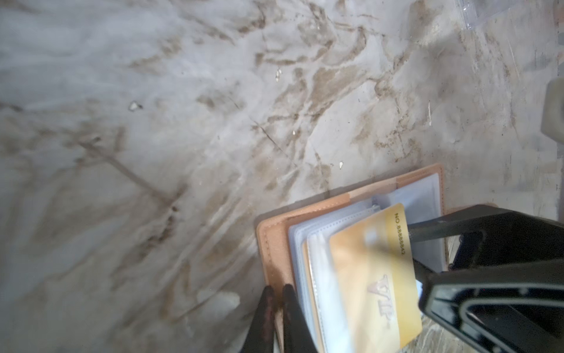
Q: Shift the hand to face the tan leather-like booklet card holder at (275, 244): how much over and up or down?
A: Left by 0.1 centimeters, up by 2.0 centimeters.
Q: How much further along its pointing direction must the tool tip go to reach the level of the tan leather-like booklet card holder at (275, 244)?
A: 1.4 centimeters.
